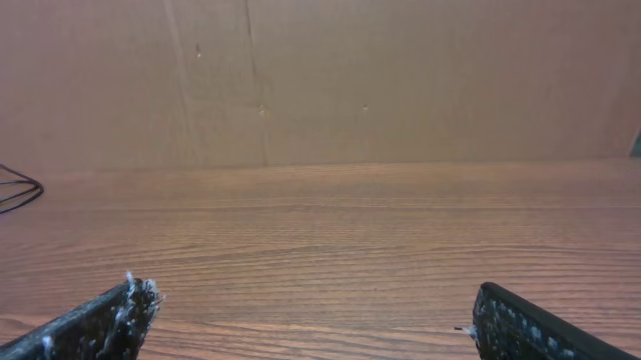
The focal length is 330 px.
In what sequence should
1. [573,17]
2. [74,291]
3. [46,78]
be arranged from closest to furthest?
[74,291] < [573,17] < [46,78]

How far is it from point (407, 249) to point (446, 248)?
0.152ft

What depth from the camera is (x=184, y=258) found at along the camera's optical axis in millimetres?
405

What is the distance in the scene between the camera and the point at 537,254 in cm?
36.5

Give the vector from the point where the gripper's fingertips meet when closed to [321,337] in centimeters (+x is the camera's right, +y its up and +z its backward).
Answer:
(0.3, -10.8, -19.5)

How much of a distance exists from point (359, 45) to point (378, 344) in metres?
0.454

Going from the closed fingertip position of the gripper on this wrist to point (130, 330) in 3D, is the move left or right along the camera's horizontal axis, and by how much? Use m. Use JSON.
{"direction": "left", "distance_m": 0.047}

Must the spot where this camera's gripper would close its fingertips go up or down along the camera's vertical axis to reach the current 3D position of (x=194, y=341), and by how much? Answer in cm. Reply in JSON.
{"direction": "down", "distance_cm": 11.5}

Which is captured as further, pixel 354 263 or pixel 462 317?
pixel 354 263

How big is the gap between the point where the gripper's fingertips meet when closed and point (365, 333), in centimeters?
22.6

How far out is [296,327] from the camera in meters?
0.302

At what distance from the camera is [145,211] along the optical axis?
1.710ft

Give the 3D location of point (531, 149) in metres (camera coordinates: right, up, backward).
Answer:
(0.388, 0.053, -0.585)

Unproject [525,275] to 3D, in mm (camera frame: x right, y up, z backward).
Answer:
(218, -102, -338)

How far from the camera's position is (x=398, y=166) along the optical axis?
0.608m

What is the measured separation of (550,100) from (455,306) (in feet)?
1.442

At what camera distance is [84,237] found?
0.464m

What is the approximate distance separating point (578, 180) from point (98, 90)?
864 mm

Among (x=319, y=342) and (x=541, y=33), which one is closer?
(x=319, y=342)

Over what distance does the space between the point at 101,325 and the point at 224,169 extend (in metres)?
0.599

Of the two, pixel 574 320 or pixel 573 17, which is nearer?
pixel 574 320

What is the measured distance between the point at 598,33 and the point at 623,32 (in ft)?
0.112

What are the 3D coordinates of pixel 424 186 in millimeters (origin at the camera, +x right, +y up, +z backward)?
(174, -13, -531)

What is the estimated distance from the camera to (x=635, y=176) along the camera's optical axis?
50.8 cm

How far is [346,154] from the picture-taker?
62.6cm

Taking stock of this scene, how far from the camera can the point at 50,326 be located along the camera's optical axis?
0.065 meters

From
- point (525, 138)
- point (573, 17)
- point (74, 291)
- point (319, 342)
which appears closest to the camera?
point (319, 342)
